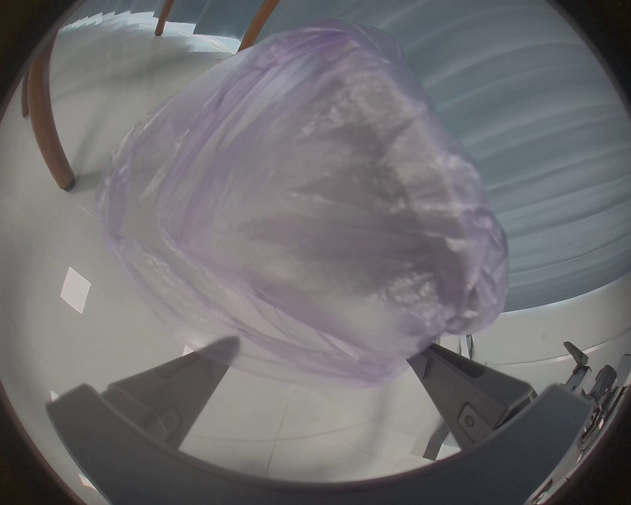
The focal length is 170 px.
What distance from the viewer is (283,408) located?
19.4 centimetres
